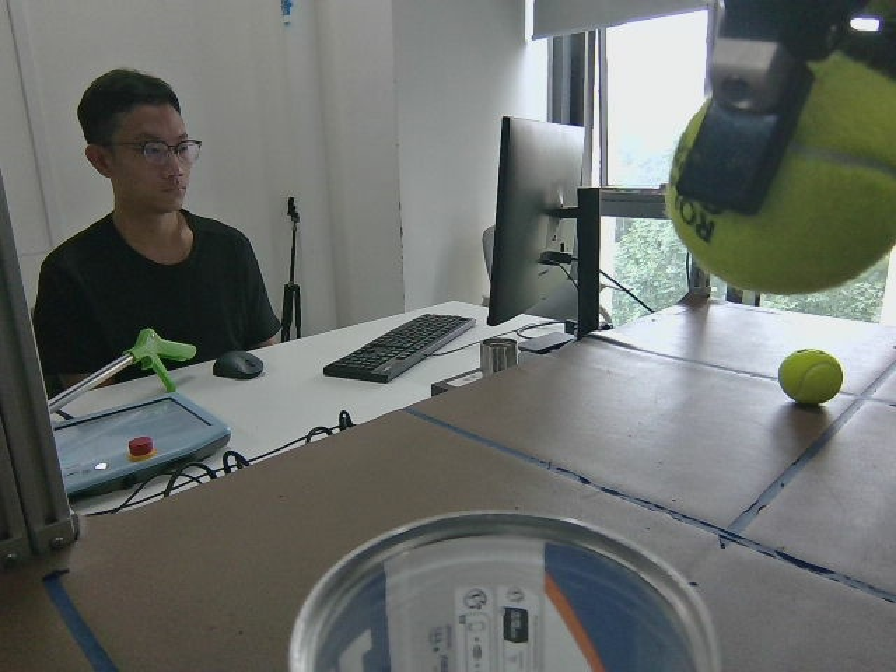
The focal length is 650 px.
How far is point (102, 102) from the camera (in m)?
1.179
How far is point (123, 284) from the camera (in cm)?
127.0
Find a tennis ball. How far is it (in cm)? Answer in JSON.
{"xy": [809, 374], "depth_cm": 75.1}
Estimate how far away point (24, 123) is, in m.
2.050
